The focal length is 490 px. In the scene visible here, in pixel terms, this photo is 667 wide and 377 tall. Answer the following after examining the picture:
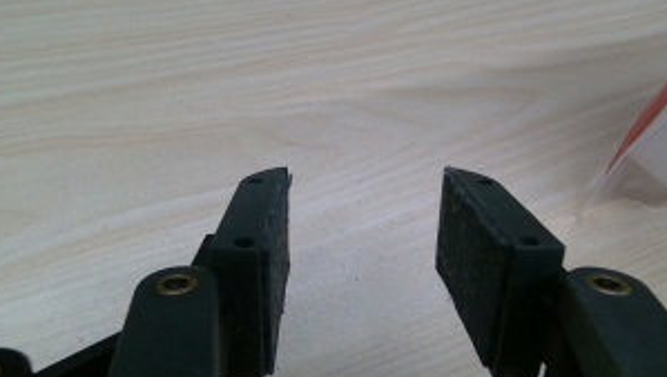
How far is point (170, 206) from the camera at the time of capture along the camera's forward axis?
0.16 meters

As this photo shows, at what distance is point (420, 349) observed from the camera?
0.452 ft

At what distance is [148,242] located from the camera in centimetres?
15.1

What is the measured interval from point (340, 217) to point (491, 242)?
0.08 meters

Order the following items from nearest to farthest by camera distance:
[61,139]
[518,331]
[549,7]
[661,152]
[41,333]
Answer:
[518,331] → [41,333] → [661,152] → [61,139] → [549,7]

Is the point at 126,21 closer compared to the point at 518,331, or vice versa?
the point at 518,331

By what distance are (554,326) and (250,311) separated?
0.05 m

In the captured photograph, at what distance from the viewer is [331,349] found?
13.6 cm

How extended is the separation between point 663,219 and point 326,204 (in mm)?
124

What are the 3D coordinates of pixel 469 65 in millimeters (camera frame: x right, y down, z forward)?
(61, -55, 218)

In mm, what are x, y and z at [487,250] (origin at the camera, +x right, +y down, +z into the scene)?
(27, 11, 85)

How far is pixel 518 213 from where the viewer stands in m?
0.09

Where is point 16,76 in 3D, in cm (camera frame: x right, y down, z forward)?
(-12.2, -4.3, 18.7)

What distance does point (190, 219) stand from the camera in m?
0.16

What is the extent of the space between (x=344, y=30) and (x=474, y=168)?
91 mm

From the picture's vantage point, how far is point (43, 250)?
145 mm

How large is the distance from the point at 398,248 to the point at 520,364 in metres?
0.07

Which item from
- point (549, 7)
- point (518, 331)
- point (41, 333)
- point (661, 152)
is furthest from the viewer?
point (549, 7)

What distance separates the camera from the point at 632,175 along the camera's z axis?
0.541 feet

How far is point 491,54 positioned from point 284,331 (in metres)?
0.16

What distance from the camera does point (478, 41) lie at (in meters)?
0.23

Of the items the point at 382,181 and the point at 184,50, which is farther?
the point at 184,50

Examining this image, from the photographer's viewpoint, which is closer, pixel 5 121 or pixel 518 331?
pixel 518 331
